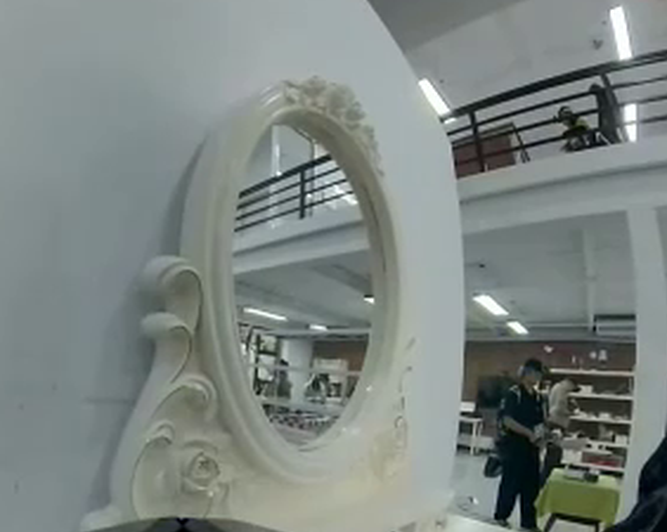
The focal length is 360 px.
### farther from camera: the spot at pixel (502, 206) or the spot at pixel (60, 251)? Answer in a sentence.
The spot at pixel (502, 206) lies farther out.

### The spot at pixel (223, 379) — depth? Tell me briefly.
About 37.8 centimeters.

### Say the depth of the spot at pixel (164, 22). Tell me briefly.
Approximately 47.5 centimeters.

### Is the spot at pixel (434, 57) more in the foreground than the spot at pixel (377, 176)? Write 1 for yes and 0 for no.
0

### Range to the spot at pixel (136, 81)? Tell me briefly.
Close to 41.8 centimeters.

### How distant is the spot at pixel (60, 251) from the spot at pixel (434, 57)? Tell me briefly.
roughly 533.5 centimeters

